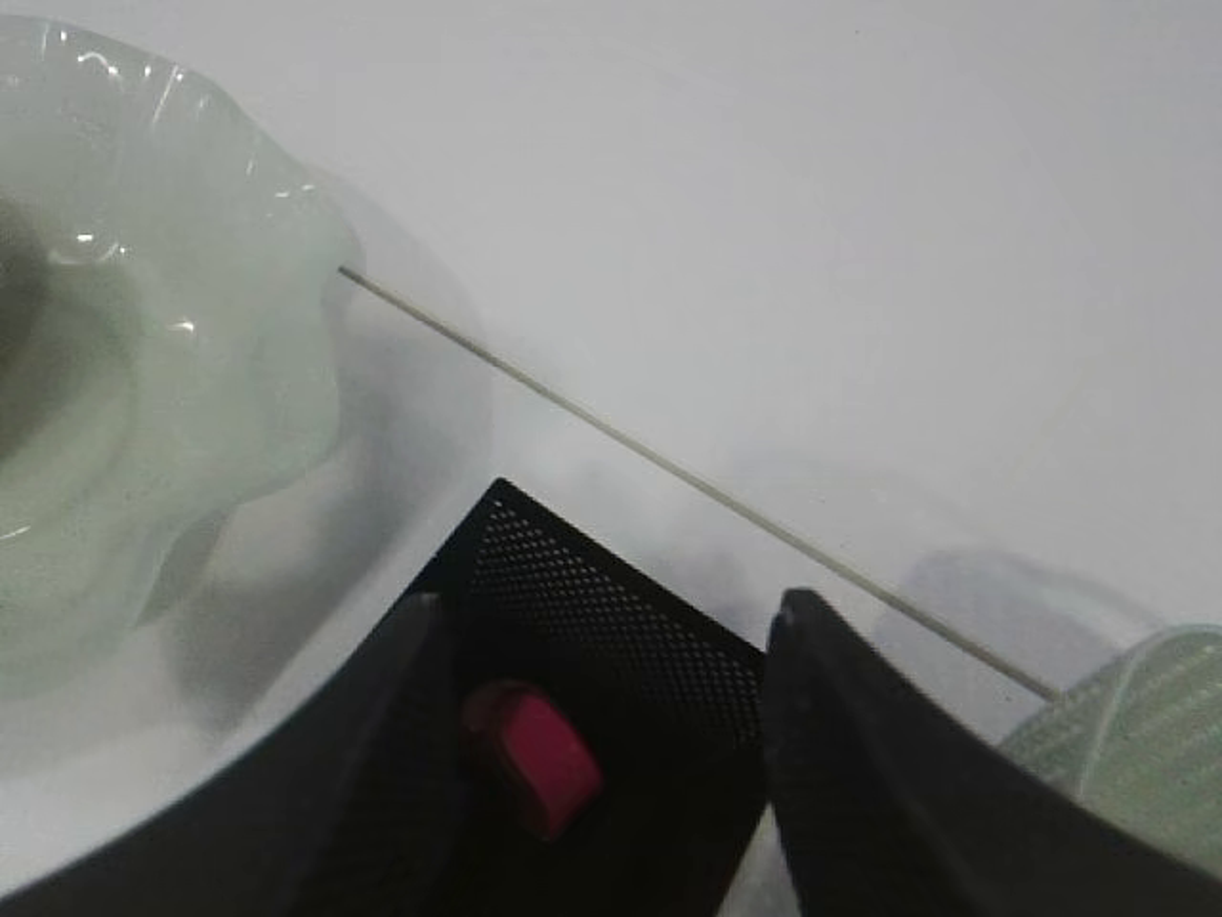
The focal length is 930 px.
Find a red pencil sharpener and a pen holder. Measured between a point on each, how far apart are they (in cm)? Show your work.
Red pencil sharpener: pixel (537, 759), depth ≈ 21.6 cm
Pen holder: pixel (650, 660), depth ≈ 18.7 cm
Difference across the image ≈ 3.9 cm
Depth difference = 21.6 − 18.7 = 2.9 cm
Total distance = √(difference across the image² + depth difference²) = √(3.9² + 2.9²) = 4.9 cm
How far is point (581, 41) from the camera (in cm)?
42.5
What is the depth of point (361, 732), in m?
0.084
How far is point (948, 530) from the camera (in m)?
0.326
